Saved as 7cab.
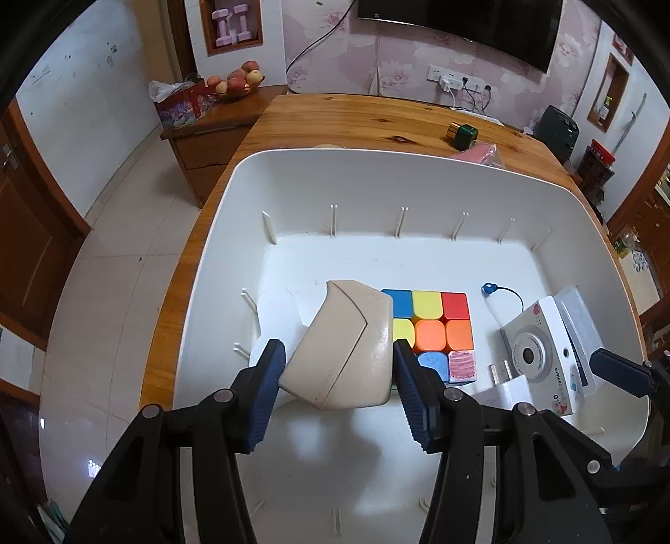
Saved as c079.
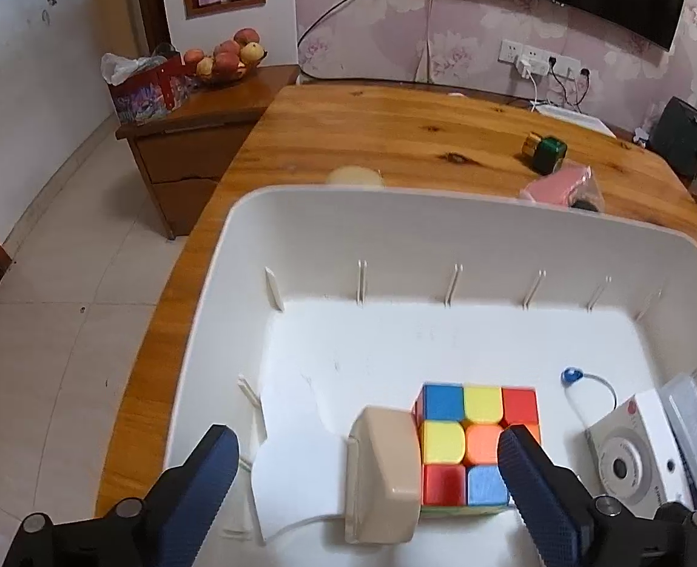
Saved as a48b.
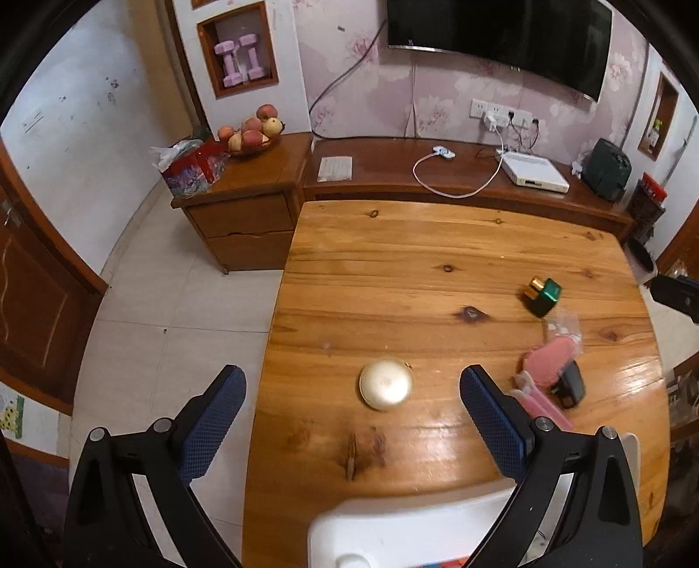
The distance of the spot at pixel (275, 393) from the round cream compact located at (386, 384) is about 11.5 cm.
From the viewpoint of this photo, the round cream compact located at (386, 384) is 24.4 cm away.
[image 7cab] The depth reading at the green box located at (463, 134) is 30.8 cm.
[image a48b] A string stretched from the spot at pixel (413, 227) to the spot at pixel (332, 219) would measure 11.9 cm.
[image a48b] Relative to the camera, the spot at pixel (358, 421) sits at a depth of 24.1 cm.
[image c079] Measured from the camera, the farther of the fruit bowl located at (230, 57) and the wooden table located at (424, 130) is the fruit bowl.
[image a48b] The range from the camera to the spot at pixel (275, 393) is 26.0 cm.
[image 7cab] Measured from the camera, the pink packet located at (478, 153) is 26.8 cm away.
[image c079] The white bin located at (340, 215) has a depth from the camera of 19.9 cm.
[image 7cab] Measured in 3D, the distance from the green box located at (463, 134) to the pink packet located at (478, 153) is 6.8 cm.
